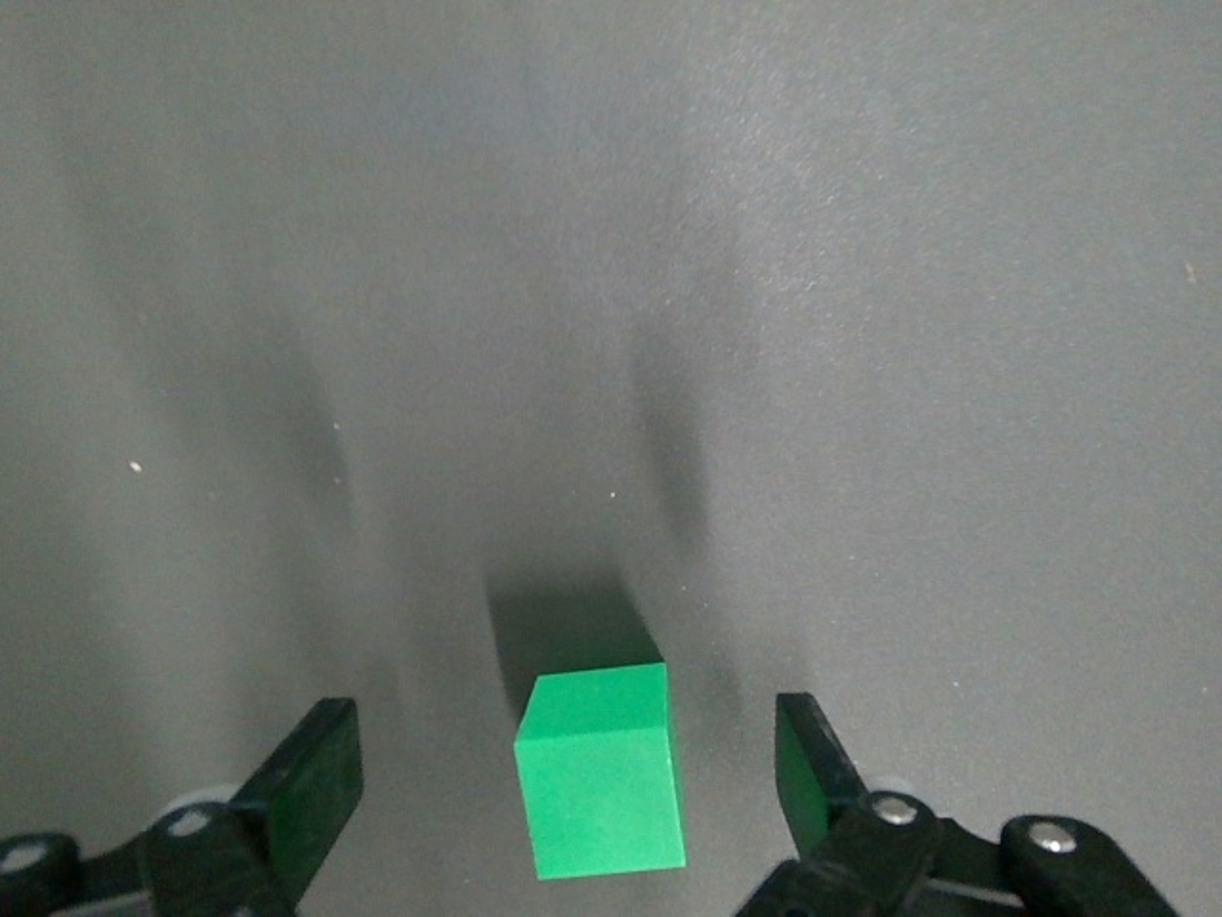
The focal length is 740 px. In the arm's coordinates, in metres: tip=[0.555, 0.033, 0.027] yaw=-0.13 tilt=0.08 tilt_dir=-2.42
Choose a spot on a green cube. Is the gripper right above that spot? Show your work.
Green cube: at (596, 736)
Going straight down, the gripper lands at: (570, 746)
Error right in the image ≈ 0.005 m
Error up in the image ≈ 0.005 m
Image right, in the arm's axes = (cos(yaw), sin(yaw)) = (cos(-0.13), sin(-0.13)) = (0.992, -0.130)
Image up, in the arm's axes = (-sin(yaw), cos(yaw)) = (0.130, 0.992)
Move = error right × image right + error up × image up = 0.005 × (0.992, -0.130) + 0.005 × (0.130, 0.992) = (0.006, 0.004) m
Goal = tip + move = (0.555, 0.033) + (0.006, 0.004) = (0.561, 0.037) m
Length of the move = √(0.006² + 0.004²) = 0.007 m
Lined up (within 0.02 m)? 0.007 < 0.02, so yes
